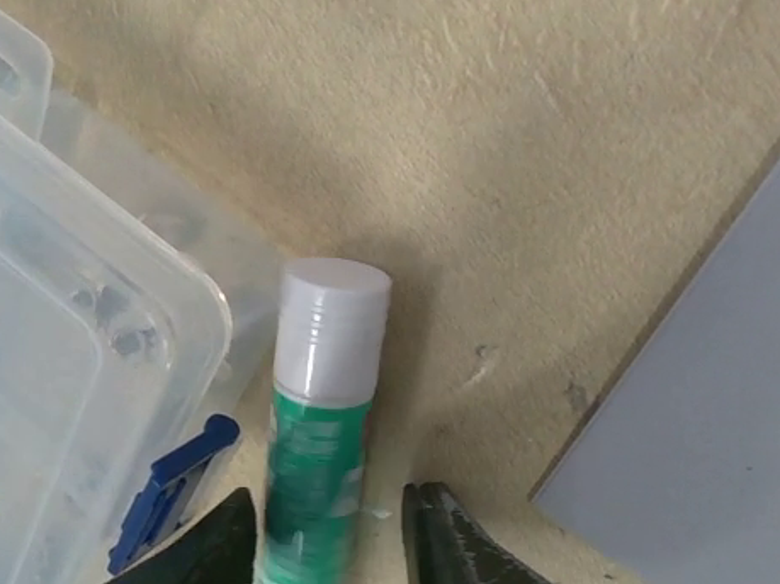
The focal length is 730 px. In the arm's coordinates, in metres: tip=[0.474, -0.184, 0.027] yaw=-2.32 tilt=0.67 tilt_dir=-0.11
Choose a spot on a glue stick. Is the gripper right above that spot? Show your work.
Glue stick: pixel (333, 289)
Spot straight below the gripper: (344, 492)
Offset right in the picture ≈ 0.004 m
Offset up in the picture ≈ 0.044 m
Picture right, in the arm's axes = (cos(yaw), sin(yaw)) = (cos(-2.32), sin(-2.32)) = (-0.681, -0.732)
Picture up, in the arm's axes = (-sin(yaw), cos(yaw)) = (0.732, -0.681)
Move = offset right × picture right + offset up × picture up = 0.004 × (-0.681, -0.732) + 0.044 × (0.732, -0.681) = (0.029, -0.033) m
New position = tip + move = (0.474, -0.184) + (0.029, -0.033) = (0.503, -0.217) m
Distance to move = √(0.029² + (-0.033)²) = 0.044 m
Lined up (within 0.02 m)? 0.044 ≥ 0.02, so no
